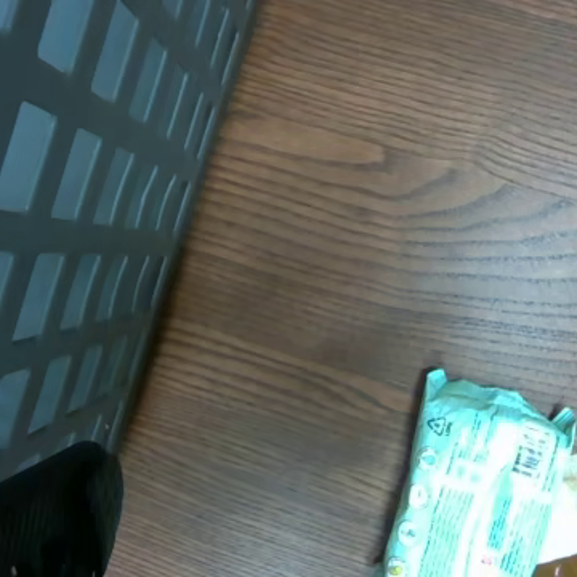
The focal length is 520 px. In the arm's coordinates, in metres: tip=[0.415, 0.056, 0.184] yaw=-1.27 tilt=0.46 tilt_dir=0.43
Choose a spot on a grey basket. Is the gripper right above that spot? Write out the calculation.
Grey basket: at (32, 104)
Spot straight below the gripper: (381, 352)
Gap right in the image ~ -0.078 m
Gap up in the image ~ 0.076 m
Image right, in the arm's axes = (cos(yaw), sin(yaw)) = (cos(-1.27), sin(-1.27)) = (0.296, -0.955)
Image up, in the arm's axes = (-sin(yaw), cos(yaw)) = (0.955, 0.296)
Move = gap right * image right + gap up * image up = -0.078 * (0.296, -0.955) + 0.076 * (0.955, 0.296) = (0.049, 0.097) m
New position = tip + move = (0.415, 0.056) + (0.049, 0.097) = (0.464, 0.153) m
Length of the move = sqrt(0.049**2 + 0.097**2) = 0.109 m
Lined up (within 0.02 m)? 0.109 >= 0.02, so no
